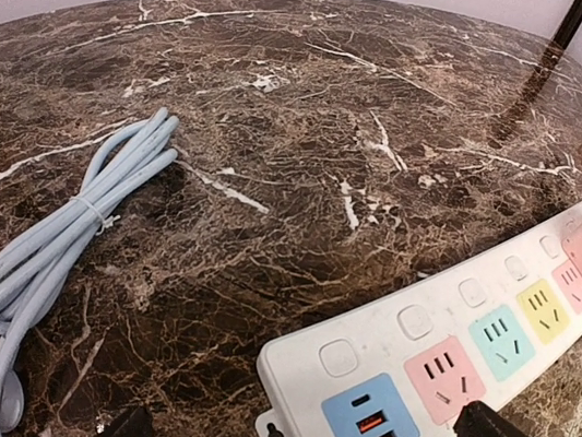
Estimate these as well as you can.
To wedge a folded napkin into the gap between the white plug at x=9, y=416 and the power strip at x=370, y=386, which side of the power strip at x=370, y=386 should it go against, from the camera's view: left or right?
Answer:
Left.
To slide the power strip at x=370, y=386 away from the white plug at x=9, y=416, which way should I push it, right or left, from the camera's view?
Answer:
Right.
